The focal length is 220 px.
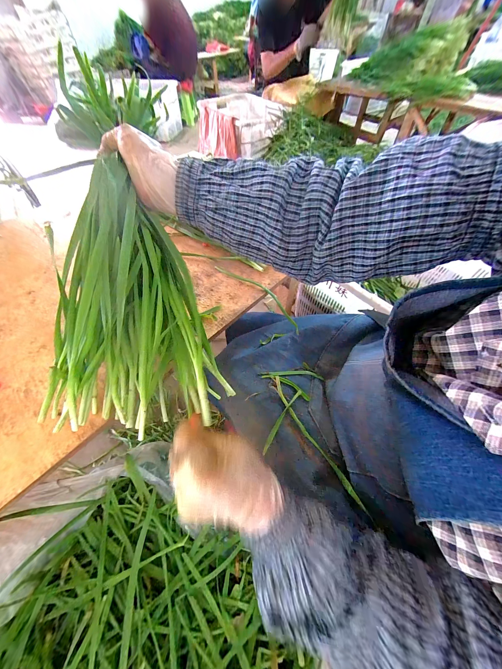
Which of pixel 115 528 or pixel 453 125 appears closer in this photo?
pixel 115 528

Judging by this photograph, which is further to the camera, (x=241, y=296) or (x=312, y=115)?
(x=312, y=115)

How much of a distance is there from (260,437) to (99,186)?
1.217 ft

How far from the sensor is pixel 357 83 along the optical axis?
1536mm

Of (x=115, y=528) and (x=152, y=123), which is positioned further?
(x=115, y=528)

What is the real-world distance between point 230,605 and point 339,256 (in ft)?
1.392

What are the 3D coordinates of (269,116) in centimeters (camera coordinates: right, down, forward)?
(12.2, -147.5, 147.7)

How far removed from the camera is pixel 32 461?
0.249 m

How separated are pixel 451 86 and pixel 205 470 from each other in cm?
206.1

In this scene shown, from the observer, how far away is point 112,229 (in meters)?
0.229

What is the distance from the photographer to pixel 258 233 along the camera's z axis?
25.0 centimetres

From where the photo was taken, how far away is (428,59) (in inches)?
50.17

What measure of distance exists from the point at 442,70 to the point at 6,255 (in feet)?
8.066

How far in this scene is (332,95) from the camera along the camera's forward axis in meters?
1.532

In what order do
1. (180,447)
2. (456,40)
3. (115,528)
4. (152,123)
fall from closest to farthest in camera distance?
(180,447)
(152,123)
(115,528)
(456,40)

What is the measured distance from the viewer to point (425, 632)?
0.160 metres

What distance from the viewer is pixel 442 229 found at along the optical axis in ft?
0.581

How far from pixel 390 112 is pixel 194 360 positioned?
6.722ft

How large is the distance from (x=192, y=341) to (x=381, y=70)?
2.115 meters

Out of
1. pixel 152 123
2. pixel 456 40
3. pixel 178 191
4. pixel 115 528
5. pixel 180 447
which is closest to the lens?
pixel 180 447

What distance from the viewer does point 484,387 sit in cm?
15.6

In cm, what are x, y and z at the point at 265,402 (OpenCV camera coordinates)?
(2.4, 11.0, 35.2)

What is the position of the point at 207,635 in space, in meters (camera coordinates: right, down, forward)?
(-0.048, 0.336, 0.243)
